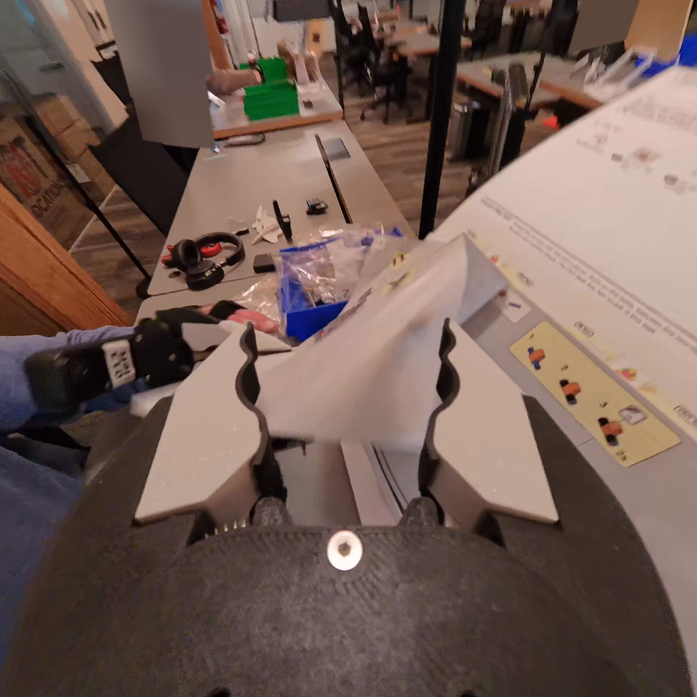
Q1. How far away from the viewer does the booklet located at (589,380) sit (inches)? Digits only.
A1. 7.5

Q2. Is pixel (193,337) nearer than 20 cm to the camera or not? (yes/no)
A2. no

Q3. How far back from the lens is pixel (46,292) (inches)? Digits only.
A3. 25.1

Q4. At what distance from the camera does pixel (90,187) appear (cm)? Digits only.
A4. 288.9

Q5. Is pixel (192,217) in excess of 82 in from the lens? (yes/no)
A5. no

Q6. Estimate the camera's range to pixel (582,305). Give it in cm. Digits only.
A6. 21.2

